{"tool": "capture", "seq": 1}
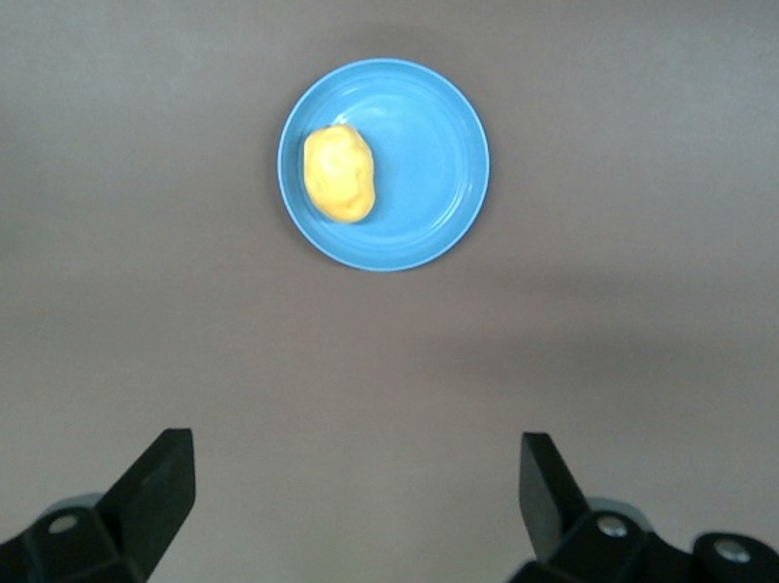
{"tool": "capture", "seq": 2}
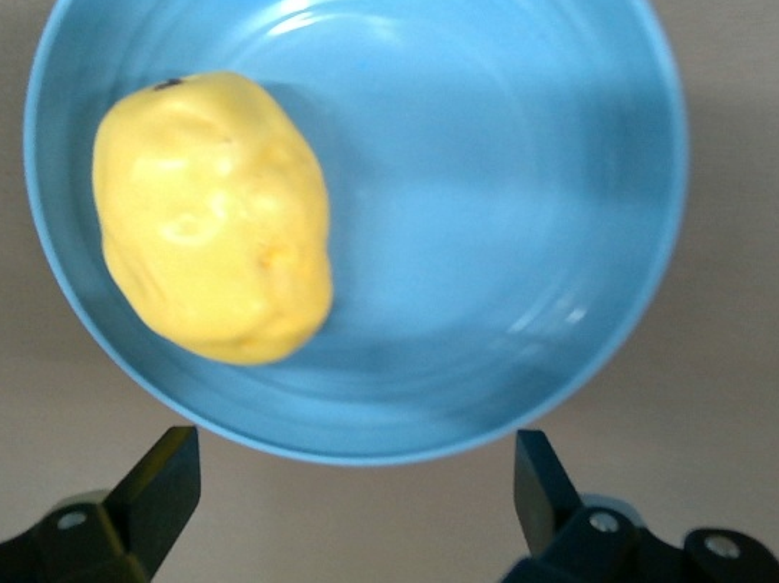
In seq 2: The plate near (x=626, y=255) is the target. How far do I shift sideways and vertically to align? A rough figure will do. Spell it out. Right by nine centimetres, then up by five centimetres
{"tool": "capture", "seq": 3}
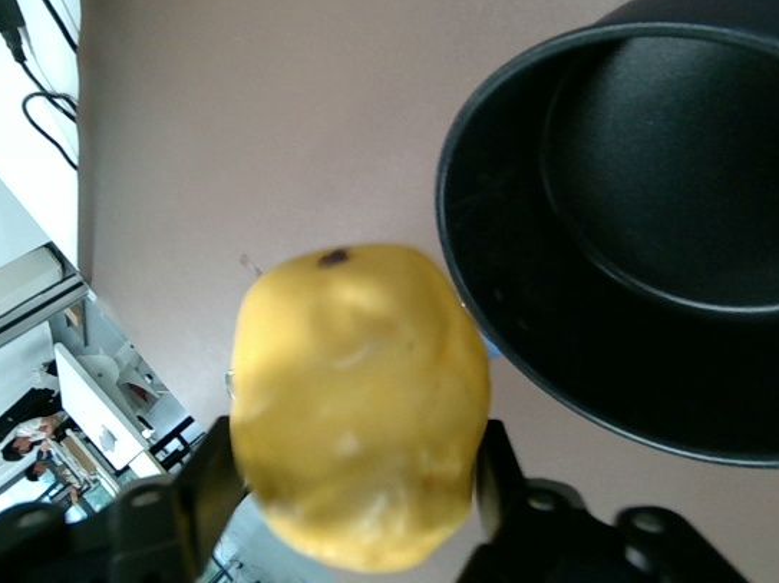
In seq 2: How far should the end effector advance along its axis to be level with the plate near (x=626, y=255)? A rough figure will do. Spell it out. Three centimetres
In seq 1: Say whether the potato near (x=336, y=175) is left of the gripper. Yes
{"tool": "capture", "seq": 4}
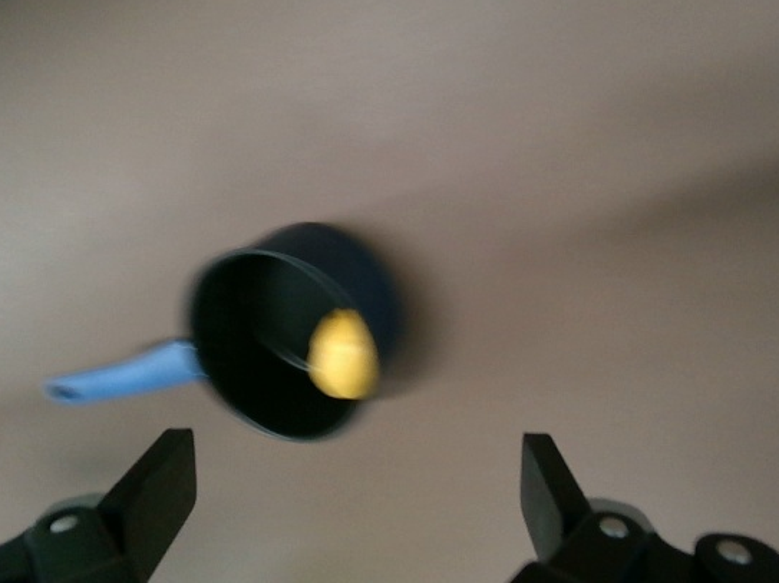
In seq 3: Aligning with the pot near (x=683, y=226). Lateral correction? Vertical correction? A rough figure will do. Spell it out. Right by fifteen centimetres, then up by six centimetres
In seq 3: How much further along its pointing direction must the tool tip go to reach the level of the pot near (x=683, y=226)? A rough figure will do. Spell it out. Ten centimetres
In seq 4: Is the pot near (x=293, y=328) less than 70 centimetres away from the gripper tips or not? Yes
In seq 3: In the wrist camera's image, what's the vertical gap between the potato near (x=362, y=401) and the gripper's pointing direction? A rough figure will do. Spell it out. Up by two centimetres
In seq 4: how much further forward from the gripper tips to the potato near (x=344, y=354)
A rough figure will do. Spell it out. Twenty-eight centimetres
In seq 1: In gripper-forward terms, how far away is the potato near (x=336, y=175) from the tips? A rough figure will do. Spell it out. Thirty-four centimetres
